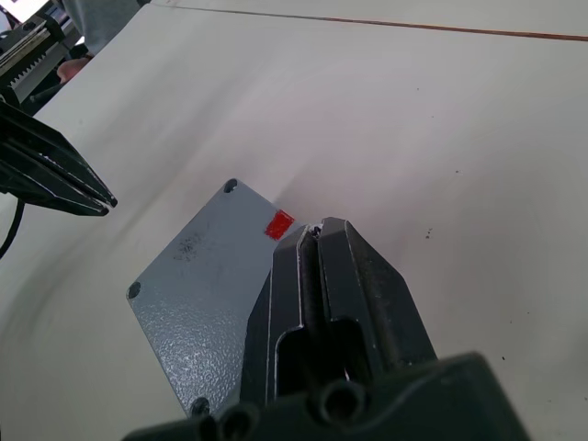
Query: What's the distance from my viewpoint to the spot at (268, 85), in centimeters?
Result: 28.2
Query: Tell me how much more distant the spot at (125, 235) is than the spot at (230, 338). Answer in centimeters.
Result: 12.6
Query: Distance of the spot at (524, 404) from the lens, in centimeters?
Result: 12.0
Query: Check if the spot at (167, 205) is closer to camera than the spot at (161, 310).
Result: no
